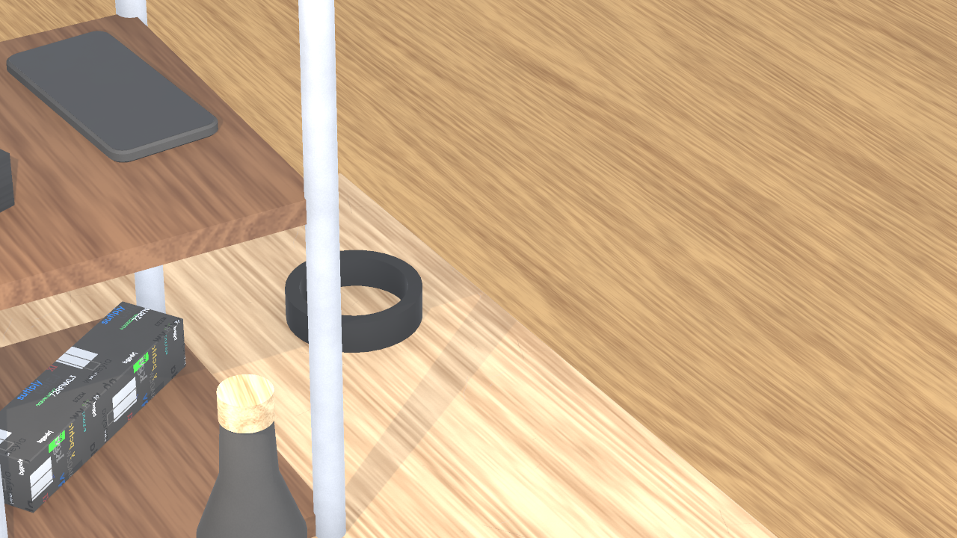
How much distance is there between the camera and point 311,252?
1559mm

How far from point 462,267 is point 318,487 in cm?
154.5

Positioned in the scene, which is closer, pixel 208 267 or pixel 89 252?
pixel 89 252

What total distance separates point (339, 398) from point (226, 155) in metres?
0.163

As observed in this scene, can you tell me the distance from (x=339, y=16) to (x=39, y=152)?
217.6 centimetres

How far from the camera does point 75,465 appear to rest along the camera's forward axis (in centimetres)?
169.6

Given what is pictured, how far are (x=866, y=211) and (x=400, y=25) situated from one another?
767 millimetres

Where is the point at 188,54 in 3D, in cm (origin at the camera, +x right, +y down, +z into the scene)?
(-39.5, -29.2, 364.4)

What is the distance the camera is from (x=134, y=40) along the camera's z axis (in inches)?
67.33

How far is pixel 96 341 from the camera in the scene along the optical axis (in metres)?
1.755

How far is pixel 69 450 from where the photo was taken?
5.529ft

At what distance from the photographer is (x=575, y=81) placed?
3.588 meters

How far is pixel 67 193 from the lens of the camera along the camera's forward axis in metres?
1.547

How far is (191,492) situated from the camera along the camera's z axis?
1.683m

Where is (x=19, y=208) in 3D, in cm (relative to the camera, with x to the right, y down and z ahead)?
(-26.3, -3.5, 153.3)

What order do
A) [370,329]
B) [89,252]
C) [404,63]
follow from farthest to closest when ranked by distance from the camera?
1. [404,63]
2. [370,329]
3. [89,252]

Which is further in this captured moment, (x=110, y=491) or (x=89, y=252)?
(x=110, y=491)
